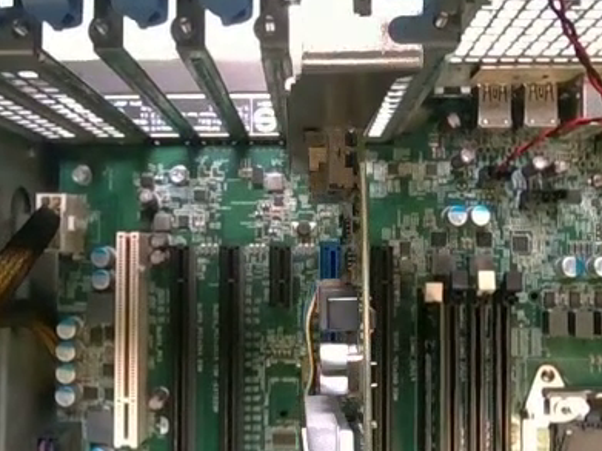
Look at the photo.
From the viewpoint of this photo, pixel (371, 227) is 0.254 metres away.
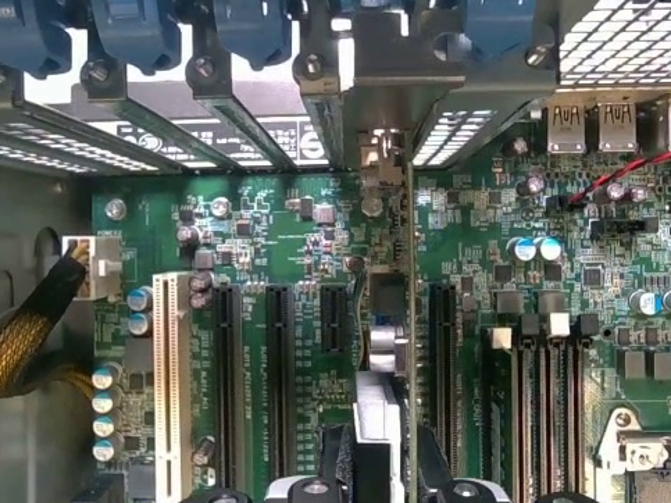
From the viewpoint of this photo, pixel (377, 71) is 0.098 metres away.
